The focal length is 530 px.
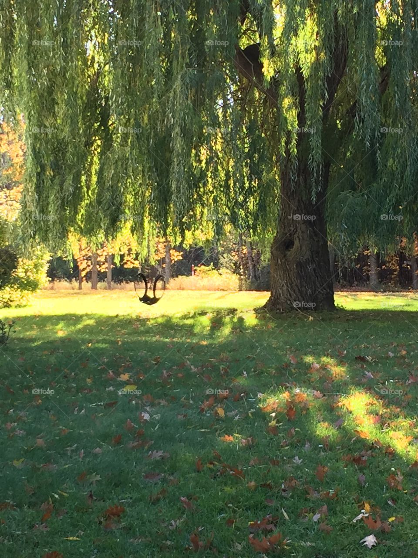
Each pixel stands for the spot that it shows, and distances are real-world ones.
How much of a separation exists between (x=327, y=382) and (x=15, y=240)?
7006 millimetres

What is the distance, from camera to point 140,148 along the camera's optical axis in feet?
25.6

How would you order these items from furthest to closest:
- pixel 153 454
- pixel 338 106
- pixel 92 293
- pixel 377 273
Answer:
1. pixel 377 273
2. pixel 92 293
3. pixel 338 106
4. pixel 153 454

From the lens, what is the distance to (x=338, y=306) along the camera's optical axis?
1254 cm

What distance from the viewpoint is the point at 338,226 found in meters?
8.71

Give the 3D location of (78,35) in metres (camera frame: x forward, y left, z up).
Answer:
(7.84, 1.95, 3.62)

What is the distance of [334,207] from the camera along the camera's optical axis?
8.99 m

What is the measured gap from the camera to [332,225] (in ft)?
30.5

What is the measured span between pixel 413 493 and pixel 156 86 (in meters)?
6.27

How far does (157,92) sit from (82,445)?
5369 mm

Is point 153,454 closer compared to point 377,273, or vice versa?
point 153,454

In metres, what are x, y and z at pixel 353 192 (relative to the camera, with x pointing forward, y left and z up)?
(8.93, -2.45, 1.46)

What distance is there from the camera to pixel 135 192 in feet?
27.8

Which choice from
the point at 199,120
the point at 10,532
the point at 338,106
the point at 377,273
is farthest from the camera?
the point at 377,273

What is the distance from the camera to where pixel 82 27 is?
7949mm

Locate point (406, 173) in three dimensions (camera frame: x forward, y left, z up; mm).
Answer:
(8172, -3078, 1635)

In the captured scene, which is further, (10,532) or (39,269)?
(39,269)

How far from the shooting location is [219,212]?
8672 millimetres

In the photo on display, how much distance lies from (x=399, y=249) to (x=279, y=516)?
9.15m

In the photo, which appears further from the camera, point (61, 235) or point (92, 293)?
point (92, 293)

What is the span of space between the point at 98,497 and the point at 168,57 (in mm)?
6541

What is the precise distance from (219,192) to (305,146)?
2.29 m

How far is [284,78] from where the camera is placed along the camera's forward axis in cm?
768
